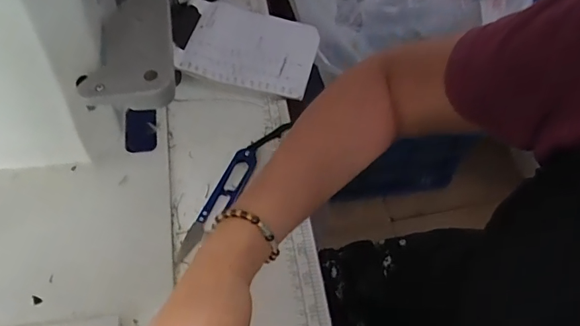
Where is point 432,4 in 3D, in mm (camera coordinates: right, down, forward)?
(252, -281, 844)

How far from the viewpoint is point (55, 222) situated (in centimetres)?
40.2

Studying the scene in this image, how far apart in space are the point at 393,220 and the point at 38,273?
1131 millimetres

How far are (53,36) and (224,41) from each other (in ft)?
0.68

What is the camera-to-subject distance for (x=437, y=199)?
1376mm

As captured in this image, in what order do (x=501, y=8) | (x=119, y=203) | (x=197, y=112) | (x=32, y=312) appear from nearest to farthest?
(x=32, y=312), (x=119, y=203), (x=197, y=112), (x=501, y=8)

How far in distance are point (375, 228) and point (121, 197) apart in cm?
103.1

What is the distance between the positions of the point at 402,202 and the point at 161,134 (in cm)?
102.3

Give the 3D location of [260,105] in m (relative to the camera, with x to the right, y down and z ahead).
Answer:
(-0.029, -0.058, 0.476)

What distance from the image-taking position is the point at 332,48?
816mm

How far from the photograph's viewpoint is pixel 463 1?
33.61 inches

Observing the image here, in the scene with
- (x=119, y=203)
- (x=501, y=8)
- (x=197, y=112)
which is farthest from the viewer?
(x=501, y=8)

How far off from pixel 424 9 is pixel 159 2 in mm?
570

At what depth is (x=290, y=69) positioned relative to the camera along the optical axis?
1.627ft

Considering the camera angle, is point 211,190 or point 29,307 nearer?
point 29,307

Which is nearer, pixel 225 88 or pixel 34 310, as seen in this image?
pixel 34 310

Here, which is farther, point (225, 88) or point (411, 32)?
point (411, 32)

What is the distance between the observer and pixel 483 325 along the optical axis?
509 millimetres

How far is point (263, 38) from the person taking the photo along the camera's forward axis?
0.52 metres

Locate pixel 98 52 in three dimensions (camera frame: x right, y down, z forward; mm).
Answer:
(-147, -85, 368)

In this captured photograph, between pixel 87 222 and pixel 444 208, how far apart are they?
3.806 feet

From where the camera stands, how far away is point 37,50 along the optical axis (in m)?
0.32

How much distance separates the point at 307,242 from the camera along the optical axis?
39.9 centimetres
